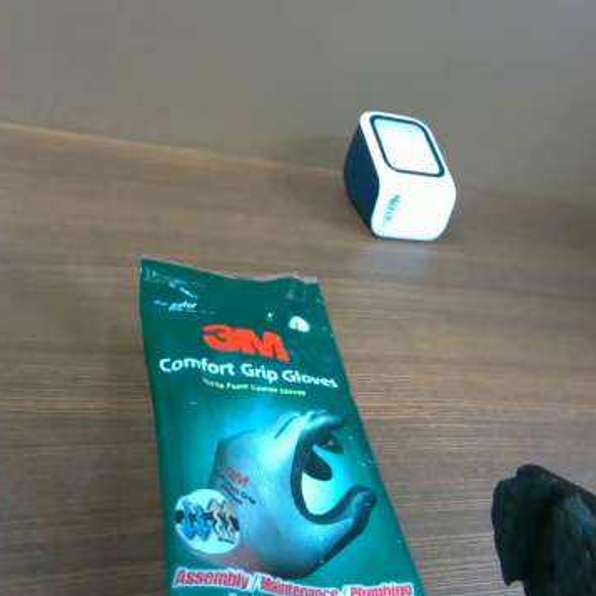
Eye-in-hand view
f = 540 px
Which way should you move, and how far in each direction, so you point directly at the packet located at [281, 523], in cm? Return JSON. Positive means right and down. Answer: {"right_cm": 1.4, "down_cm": 13.0}
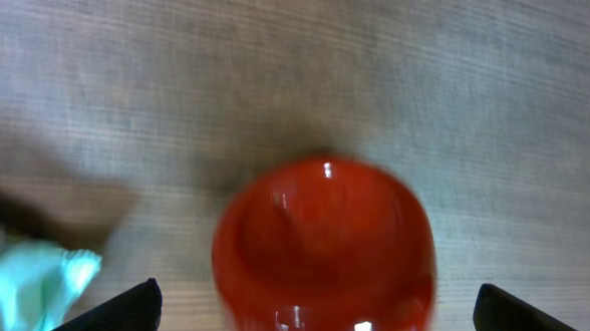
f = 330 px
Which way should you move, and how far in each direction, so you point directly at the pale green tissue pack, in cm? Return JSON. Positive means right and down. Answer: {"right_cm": -7.6, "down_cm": -1.0}
